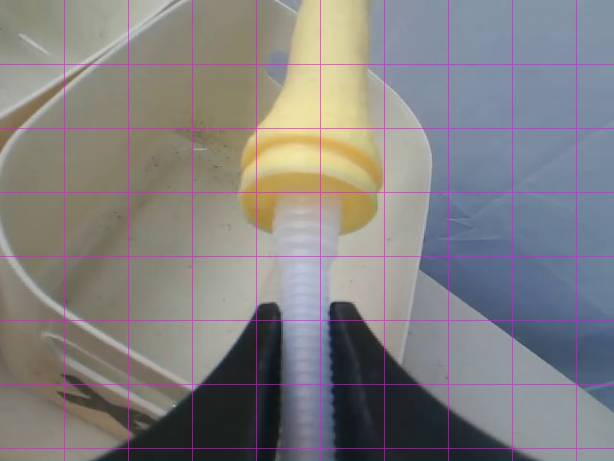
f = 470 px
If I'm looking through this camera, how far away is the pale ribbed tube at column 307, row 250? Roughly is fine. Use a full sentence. The z-distance from the camera to the pale ribbed tube at column 307, row 250 is 11 cm.
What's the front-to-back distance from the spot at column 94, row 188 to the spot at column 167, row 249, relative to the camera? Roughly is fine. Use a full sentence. The spot at column 167, row 249 is farther from the camera than the spot at column 94, row 188 by 5 cm.
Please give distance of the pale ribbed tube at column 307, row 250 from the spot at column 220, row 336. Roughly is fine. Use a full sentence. The pale ribbed tube at column 307, row 250 and the spot at column 220, row 336 are 23 cm apart.
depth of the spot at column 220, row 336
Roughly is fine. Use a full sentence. By my estimate, the spot at column 220, row 336 is 32 cm from the camera.
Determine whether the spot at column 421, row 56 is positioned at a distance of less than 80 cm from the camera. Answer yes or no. yes
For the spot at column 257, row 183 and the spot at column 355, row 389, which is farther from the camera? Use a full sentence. In terms of distance to the camera, between the spot at column 257, row 183 and the spot at column 355, row 389 the larger belongs to the spot at column 257, row 183.
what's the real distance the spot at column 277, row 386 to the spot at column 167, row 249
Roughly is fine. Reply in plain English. Straight-line distance, the spot at column 277, row 386 to the spot at column 167, row 249: 26 cm.
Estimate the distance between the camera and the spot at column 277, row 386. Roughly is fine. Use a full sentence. By my estimate, the spot at column 277, row 386 is 10 cm from the camera.
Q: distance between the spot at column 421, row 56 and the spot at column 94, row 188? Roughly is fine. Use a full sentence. The estimated distance from the spot at column 94, row 188 to the spot at column 421, row 56 is 32 cm.
